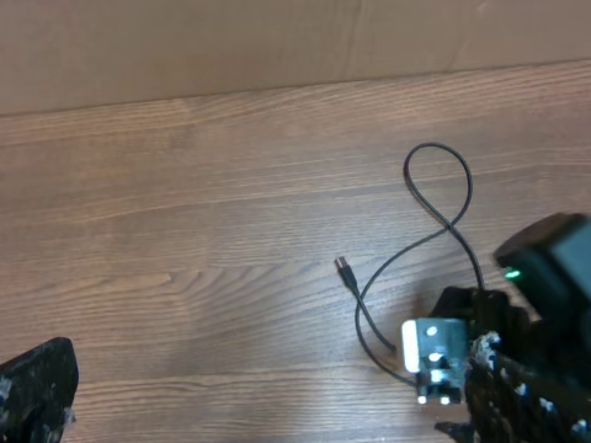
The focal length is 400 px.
1. What's the range from the camera to pixel <270, 30> in cm?
47.3 centimetres
2. Say the depth of pixel <230, 158>. (in cm)
54.3 centimetres
3. Find the distance between pixel <192, 287> and the camera. (in cm)
49.1 centimetres
4. In this photo, does pixel <250, 309> lie less than 70 centimetres from the point the shot was taken from?
yes
5. What's the depth to pixel <143, 246> in cm?
50.6 centimetres
6. Work out how far pixel <175, 252> is from the camera's viewpoint. (in cm)
50.4 centimetres
